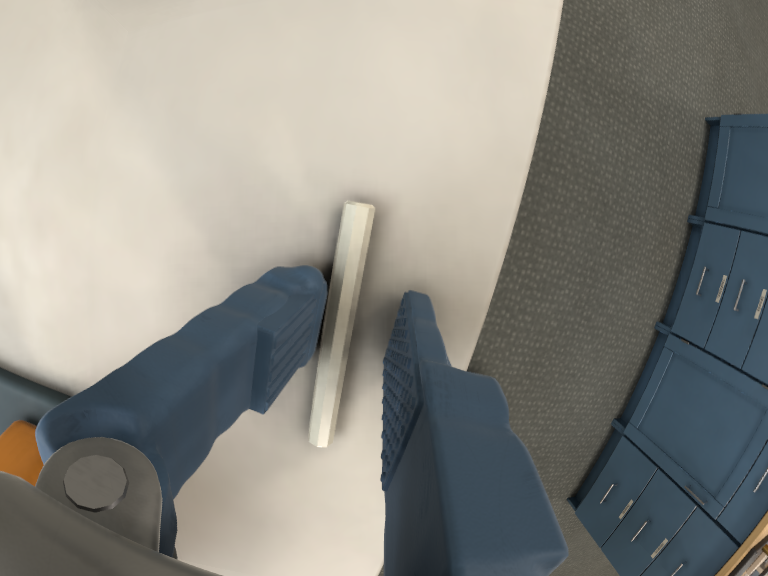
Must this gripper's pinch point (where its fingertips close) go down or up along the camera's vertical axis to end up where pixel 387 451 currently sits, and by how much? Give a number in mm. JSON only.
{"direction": "down", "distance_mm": 26}

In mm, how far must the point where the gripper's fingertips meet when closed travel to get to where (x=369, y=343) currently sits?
12

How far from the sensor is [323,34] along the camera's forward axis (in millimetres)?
114

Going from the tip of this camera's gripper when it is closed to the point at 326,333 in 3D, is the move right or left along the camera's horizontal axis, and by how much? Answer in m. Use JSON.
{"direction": "left", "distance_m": 0.024}

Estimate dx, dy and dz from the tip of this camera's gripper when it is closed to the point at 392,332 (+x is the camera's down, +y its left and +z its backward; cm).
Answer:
(0.2, 0.0, 0.6)

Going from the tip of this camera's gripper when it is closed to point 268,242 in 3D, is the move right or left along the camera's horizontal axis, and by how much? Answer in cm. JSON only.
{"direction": "left", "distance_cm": 4.5}

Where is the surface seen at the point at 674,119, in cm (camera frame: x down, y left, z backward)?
(-64.4, -111.1, -104.6)

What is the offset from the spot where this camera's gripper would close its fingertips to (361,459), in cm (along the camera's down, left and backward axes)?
(6.6, 1.3, -2.1)

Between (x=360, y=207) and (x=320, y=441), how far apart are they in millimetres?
95

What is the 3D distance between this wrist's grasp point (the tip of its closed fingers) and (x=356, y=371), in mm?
25

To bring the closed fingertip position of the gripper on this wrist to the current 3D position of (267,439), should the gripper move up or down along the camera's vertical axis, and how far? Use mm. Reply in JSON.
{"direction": "down", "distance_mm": 53}

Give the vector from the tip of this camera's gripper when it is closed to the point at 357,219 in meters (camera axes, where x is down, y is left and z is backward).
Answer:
(-0.037, 0.012, 0.020)

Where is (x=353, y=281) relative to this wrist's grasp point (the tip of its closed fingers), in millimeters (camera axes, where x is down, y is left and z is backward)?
(-17, 13, 14)

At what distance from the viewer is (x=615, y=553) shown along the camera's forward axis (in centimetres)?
106.8

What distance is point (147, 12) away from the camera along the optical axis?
0.322ft

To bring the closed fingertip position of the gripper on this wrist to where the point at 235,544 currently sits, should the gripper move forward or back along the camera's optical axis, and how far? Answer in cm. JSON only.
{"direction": "forward", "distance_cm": 2.8}

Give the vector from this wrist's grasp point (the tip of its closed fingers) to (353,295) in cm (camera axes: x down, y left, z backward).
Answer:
(-1.2, 1.4, 1.2)

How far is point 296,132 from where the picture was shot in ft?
0.40
